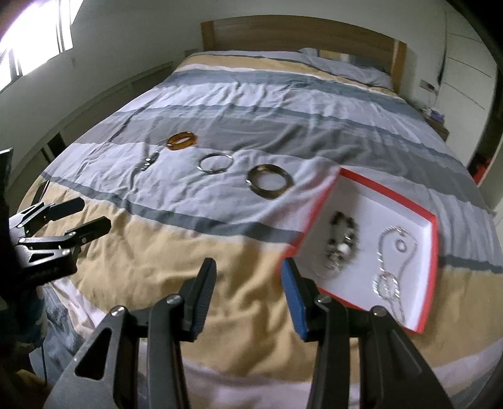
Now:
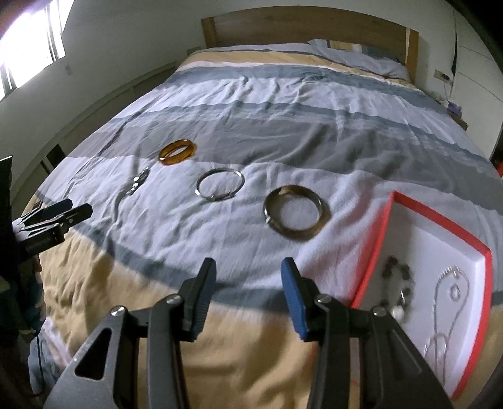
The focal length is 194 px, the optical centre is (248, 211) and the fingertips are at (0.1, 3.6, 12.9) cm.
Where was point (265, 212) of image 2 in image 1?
[247, 181]
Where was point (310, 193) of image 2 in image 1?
[280, 170]
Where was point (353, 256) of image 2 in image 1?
[307, 207]
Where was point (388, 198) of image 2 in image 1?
[336, 173]
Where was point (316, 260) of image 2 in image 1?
[280, 208]
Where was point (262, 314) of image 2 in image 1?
[243, 237]
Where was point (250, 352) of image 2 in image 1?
[234, 262]
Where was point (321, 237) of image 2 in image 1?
[285, 195]
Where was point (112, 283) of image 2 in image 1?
[129, 230]
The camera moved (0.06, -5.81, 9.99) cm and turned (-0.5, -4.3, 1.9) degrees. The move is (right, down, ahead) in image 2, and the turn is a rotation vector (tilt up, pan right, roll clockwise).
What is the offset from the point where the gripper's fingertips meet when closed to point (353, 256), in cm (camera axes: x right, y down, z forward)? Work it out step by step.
Same point in image 1: (307, 207)
Lens distortion: too large to triangulate
Depth by eye ≈ 17.5 cm
Right of the camera ≈ 10.8 cm
Down from the camera ≈ 4.6 cm
Offset = (right, down, depth) - fingertips = (10.8, 4.6, 17.5) - (0.1, 3.6, 12.9) = (10.7, 1.0, 4.6) cm
Is that point where the fingertips would close? no
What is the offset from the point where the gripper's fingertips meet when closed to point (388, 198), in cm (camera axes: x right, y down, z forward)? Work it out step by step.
Same point in image 1: (336, 173)
Lens distortion: too large to triangulate
Depth by eye ≈ 21.5 cm
Right of the camera ≈ 19.1 cm
Down from the camera ≈ -1.8 cm
Offset = (right, down, depth) - fingertips = (19.1, -1.8, 21.5) - (0.1, 3.6, 12.9) = (19.0, -5.4, 8.6) cm
Is that point where the fingertips would close? no
